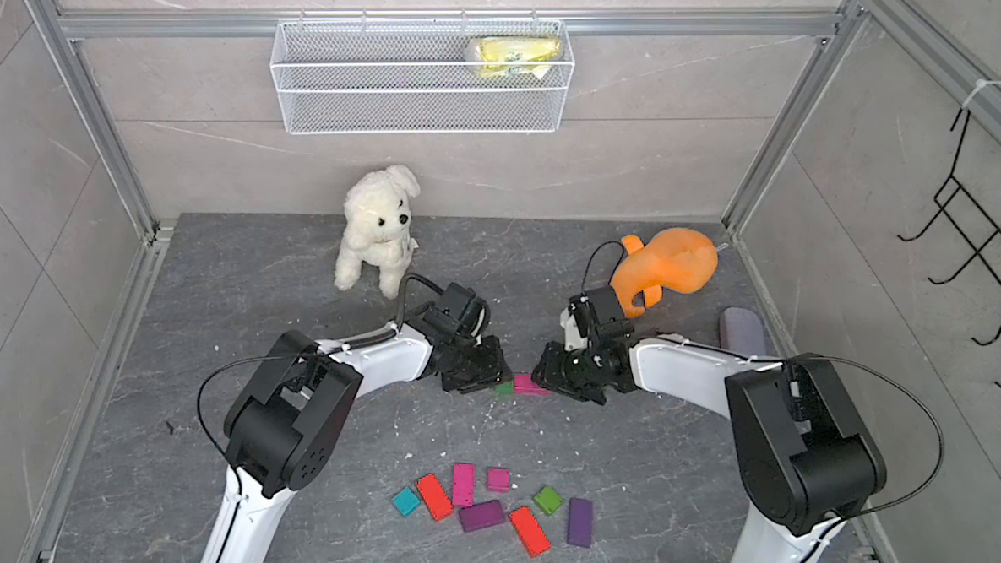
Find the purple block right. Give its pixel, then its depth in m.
(579, 516), 0.870 m
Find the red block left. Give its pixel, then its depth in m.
(439, 504), 0.871 m
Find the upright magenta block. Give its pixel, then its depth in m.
(462, 473), 0.888 m
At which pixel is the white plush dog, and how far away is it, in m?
(378, 215), 0.982 m
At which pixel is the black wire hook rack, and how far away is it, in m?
(970, 227), 0.763 m
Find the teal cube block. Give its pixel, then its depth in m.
(405, 502), 0.869 m
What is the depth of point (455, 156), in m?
1.158
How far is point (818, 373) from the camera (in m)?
0.534
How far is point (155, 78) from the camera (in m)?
1.028
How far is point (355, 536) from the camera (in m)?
0.851
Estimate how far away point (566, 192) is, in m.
1.207
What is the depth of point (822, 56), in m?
0.972
